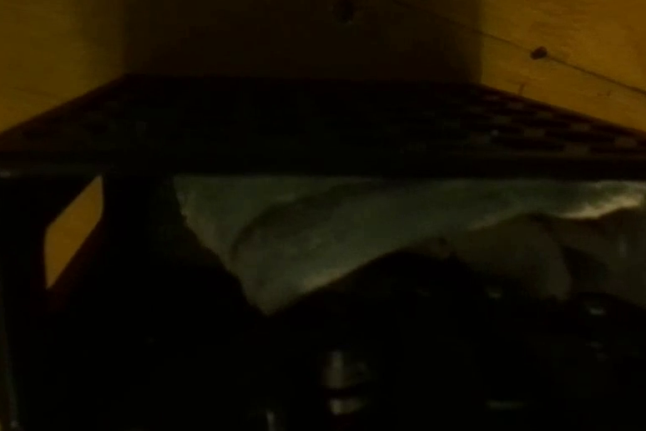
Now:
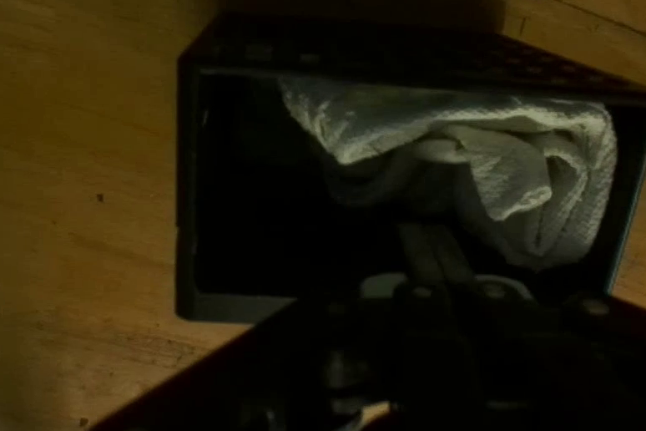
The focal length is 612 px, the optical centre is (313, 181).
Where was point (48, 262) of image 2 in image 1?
out of view
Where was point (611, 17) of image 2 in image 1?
[625, 82]
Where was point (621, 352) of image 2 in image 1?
on the gripper
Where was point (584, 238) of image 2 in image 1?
moved
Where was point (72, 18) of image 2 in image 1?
out of view
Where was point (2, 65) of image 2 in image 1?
out of view
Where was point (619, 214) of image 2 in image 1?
moved
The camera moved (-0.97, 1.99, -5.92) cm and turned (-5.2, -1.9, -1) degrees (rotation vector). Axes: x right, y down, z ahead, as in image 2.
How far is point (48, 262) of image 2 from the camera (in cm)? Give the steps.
Same point in image 1: out of view, so can't triangulate
Depth by eye: about 32.2 cm
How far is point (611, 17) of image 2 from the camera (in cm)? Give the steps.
Same point in image 1: (625, 82)
Lens distortion: small
Corrected for the turn = (625, 82) rotated by (5.2, 1.9, 1) degrees = (660, 28)
Disparity in x = 660 - 611 = 49 px
Pixels from centre = 660 - 313 = 347 px
Depth = (focal length * move right - pixels from centre * move ahead) / disparity = (612 * (-0.97) - 347 * (-5.92)) / 49 = (-593.64 - (-2054.24)) / 49 = 1460.6 / 49 = 29.8 cm
